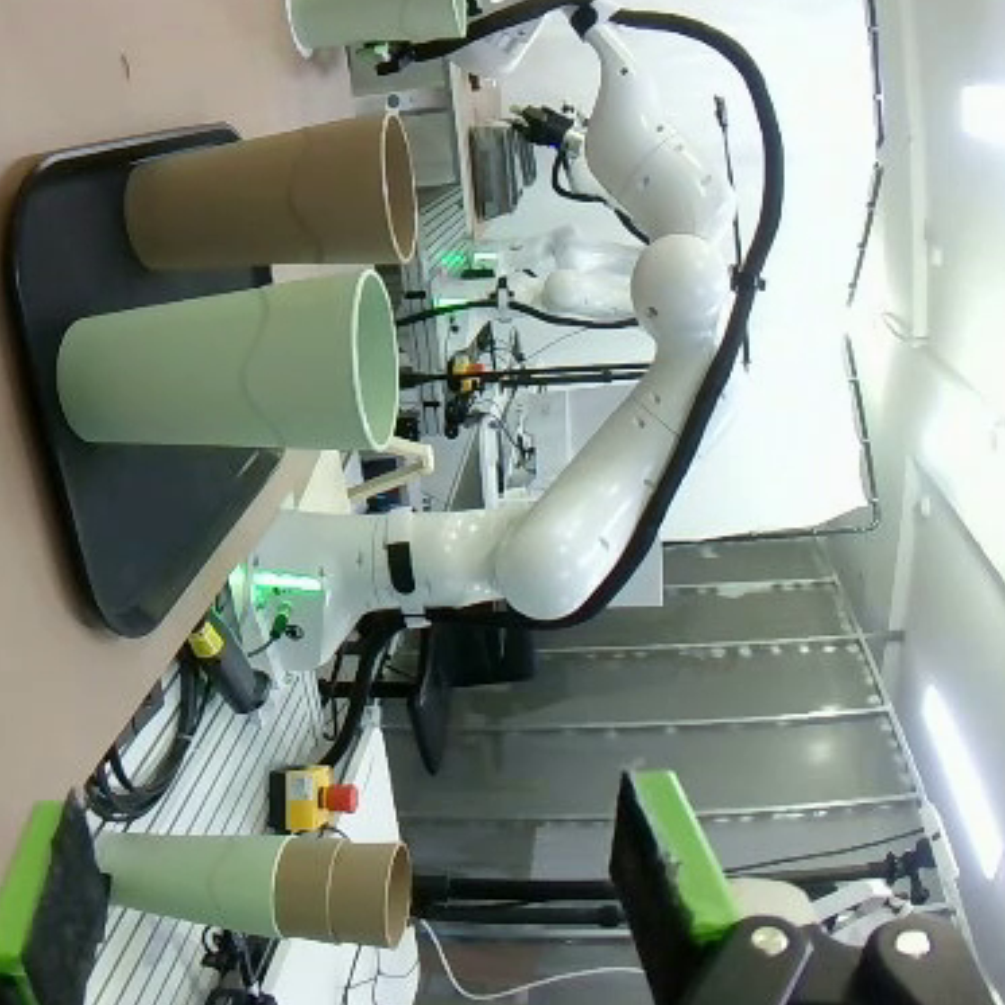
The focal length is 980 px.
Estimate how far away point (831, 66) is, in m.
2.866
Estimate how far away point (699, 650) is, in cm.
435.9
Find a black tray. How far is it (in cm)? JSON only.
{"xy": [146, 510], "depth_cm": 59.8}
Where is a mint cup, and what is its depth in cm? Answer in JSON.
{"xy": [289, 362], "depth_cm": 41.6}
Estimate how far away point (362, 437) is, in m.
0.427
